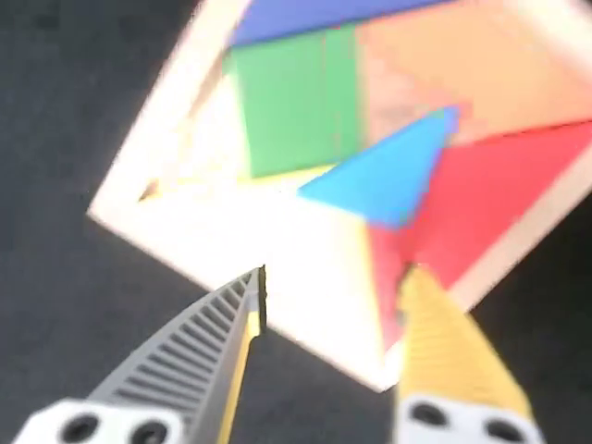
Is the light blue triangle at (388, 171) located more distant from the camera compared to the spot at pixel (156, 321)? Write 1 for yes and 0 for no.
0
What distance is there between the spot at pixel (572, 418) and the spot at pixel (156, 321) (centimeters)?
16.1 cm.
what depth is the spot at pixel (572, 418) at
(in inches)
6.2 in.
